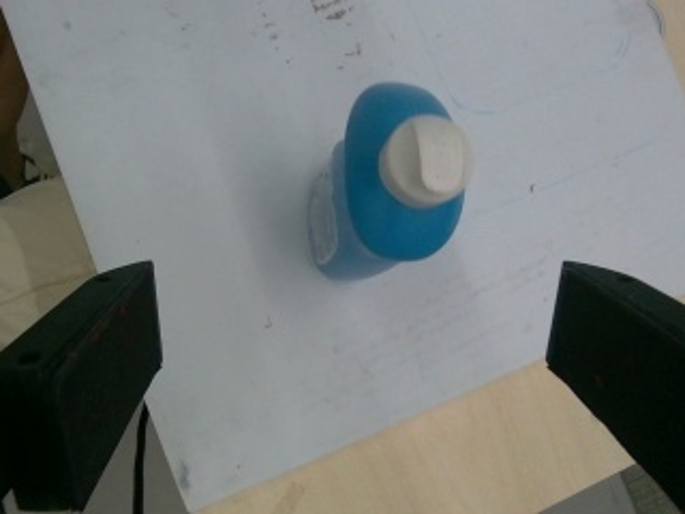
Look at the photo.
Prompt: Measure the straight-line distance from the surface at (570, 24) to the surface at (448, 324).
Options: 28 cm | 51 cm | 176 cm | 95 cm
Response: 28 cm

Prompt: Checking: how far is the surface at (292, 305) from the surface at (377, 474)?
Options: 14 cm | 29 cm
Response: 14 cm

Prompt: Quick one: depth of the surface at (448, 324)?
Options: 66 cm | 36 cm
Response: 36 cm

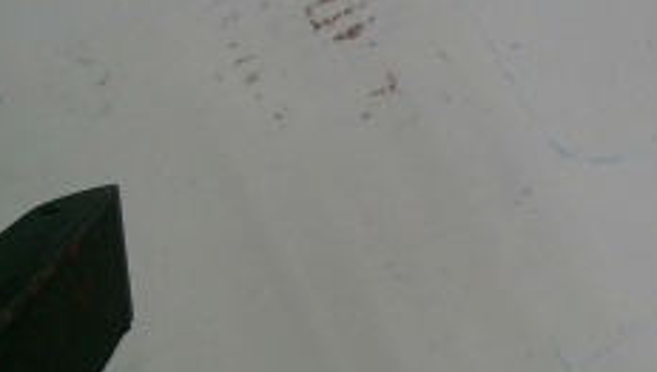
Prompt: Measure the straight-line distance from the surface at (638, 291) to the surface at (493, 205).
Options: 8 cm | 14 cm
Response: 8 cm

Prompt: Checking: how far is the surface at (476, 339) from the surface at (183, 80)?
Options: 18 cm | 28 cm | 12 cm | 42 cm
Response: 18 cm

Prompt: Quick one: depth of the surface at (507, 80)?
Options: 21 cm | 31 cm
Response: 31 cm

